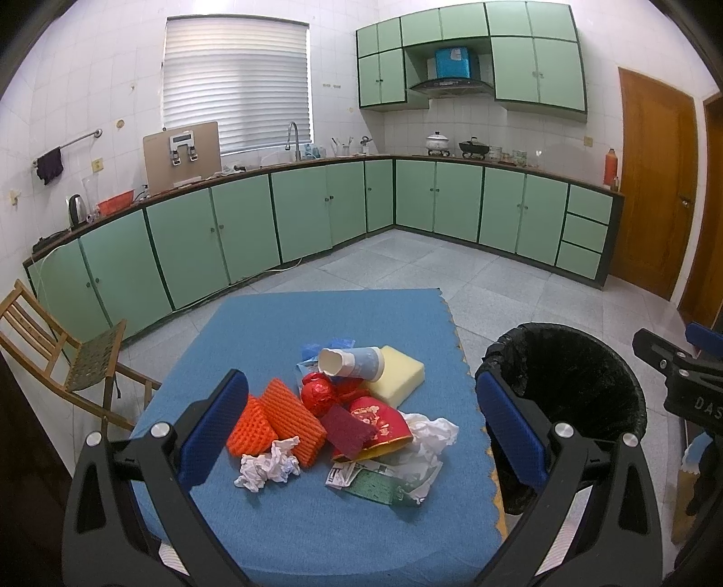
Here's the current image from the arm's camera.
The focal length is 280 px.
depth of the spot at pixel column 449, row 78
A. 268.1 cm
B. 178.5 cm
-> B.
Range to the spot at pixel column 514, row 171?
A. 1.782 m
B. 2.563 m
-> A.
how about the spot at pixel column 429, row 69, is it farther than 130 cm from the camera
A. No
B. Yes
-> B.
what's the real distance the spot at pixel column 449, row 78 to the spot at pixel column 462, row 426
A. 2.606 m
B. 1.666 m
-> A.
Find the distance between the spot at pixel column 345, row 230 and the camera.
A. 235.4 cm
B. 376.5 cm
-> A.
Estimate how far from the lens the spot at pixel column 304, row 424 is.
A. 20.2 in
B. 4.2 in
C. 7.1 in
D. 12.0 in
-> D.
